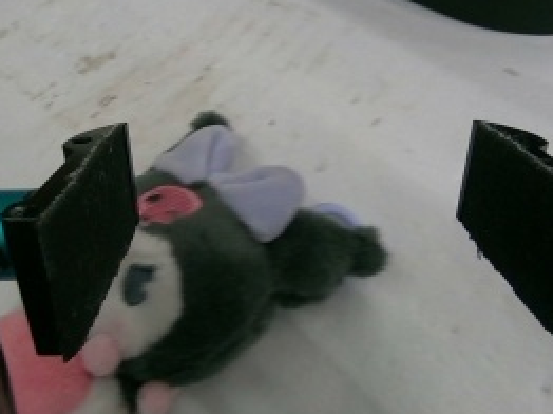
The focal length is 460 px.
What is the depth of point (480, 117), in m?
0.19
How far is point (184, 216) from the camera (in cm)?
12.6
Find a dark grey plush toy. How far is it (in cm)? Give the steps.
Location: (237, 254)
Endpoints: (108, 374), (301, 182)
Apparent span = √((301 - 108)² + (374 - 182)²) = 272 px
Actual span ≈ 7.4 cm
Distance from the camera = focal length × actual span / apparent span = 460 × 7.4 / 272 = 12.5 cm
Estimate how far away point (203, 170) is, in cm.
13.9
